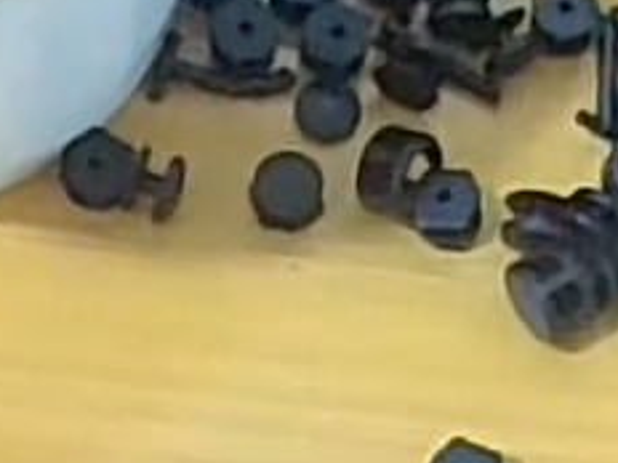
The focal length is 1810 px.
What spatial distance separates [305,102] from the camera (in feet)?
1.155

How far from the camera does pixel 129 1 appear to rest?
0.329m

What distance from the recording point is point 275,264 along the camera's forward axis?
13.36 inches

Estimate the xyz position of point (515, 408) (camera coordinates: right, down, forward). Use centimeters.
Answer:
(3.8, 3.3, 33.3)

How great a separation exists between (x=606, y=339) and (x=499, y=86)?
54 millimetres

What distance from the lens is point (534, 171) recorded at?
0.346 m

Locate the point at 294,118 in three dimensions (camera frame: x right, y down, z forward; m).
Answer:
(-0.003, -0.022, 0.351)

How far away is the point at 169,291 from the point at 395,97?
59mm

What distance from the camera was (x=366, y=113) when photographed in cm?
35.2

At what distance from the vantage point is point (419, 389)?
33.3 cm

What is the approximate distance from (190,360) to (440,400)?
47mm

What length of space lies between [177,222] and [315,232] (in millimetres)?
26

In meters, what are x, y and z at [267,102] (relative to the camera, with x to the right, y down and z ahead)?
(-0.008, -0.025, 0.352)

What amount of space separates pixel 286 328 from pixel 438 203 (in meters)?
0.037

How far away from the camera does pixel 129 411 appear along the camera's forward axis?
32.8cm

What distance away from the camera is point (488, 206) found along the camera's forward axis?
342 mm

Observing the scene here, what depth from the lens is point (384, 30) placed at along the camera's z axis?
0.355 meters

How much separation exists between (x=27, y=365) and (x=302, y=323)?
51mm
